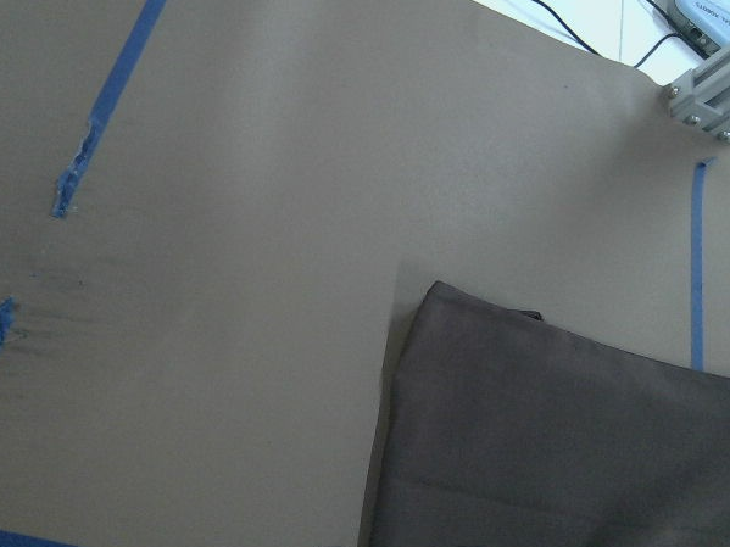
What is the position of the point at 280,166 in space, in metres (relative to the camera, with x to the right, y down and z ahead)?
(-0.049, -0.063, 0.331)

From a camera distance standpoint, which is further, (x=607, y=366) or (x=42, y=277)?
(x=607, y=366)

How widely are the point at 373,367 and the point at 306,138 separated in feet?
0.467

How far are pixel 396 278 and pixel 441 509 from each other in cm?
12.8

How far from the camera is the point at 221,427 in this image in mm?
277

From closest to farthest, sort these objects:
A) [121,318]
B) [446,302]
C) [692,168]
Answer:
[121,318] < [446,302] < [692,168]

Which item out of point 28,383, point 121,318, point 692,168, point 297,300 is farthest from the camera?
point 692,168

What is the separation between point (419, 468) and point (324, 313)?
0.315ft

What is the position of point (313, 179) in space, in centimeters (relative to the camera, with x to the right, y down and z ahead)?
(-3.0, -5.5, 33.5)

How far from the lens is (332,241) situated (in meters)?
0.326

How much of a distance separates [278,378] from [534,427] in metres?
0.151

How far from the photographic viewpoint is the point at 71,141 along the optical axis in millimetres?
297

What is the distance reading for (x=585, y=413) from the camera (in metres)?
0.341

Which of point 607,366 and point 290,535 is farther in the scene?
point 607,366

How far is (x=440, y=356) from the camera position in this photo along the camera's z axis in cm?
32.1

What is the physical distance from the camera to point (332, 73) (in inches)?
14.26

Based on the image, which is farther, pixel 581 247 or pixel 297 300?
pixel 581 247

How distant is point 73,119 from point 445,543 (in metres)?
0.295

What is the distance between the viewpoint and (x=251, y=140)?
0.330 meters

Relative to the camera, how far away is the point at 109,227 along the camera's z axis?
290mm

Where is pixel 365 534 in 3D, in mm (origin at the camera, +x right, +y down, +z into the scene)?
(0, 130, 282)

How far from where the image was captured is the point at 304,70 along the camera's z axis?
357 mm

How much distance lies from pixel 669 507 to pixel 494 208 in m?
0.209
